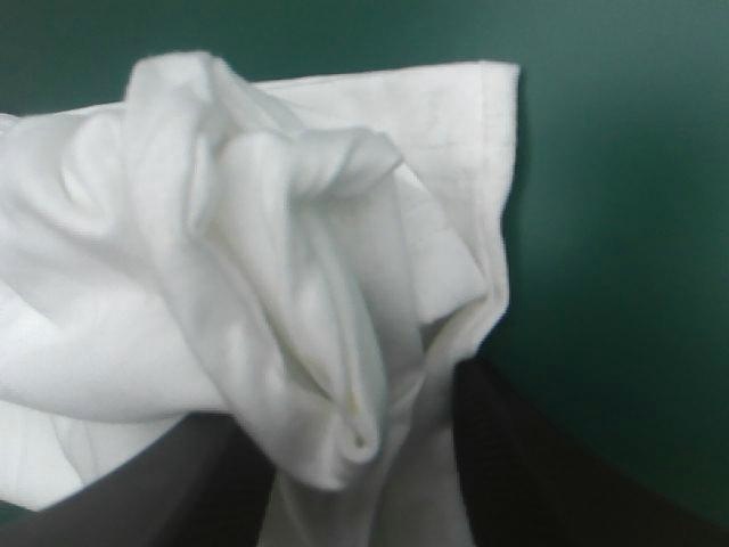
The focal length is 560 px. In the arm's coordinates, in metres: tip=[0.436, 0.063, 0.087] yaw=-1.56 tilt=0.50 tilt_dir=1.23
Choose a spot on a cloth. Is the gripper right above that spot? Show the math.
Cloth: pixel (275, 253)
Going straight down, the gripper lands at: (369, 394)
Offset right in the image ≈ 0.000 m
Offset up in the image ≈ 0.037 m
Image right, in the arm's axes = (cos(yaw), sin(yaw)) = (cos(-1.56), sin(-1.56)) = (0.011, -1.000)
Image up, in the arm's axes = (-sin(yaw), cos(yaw)) = (1.000, 0.011)
Move = offset right × image right + offset up × image up = 0.000 × (0.011, -1.000) + 0.037 × (1.000, 0.011) = (0.037, 0.000) m
Goal = tip + move = (0.436, 0.063) + (0.037, 0.000) = (0.473, 0.063) m
Length of the move = √(0.037² + 0.000²) = 0.037 m
Lined up (within 0.02 m)? 0.037 ≥ 0.02, so no
